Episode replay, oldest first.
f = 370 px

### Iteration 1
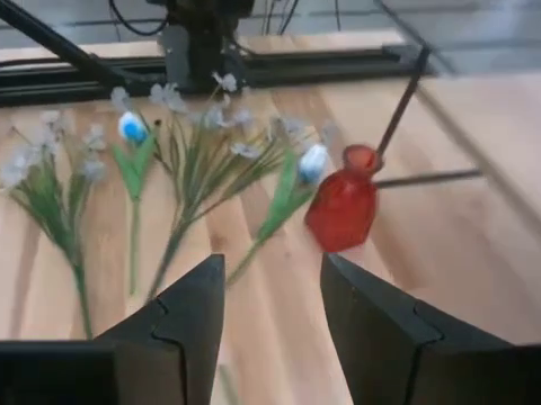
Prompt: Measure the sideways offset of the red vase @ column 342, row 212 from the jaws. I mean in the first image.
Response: Right by 8.8 cm.


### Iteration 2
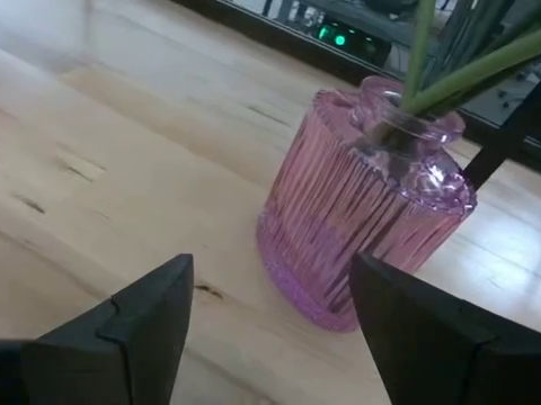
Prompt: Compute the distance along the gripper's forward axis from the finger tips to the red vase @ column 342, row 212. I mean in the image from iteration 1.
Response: 23.0 cm.

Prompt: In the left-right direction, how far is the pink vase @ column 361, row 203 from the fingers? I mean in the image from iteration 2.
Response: Right by 2.7 cm.

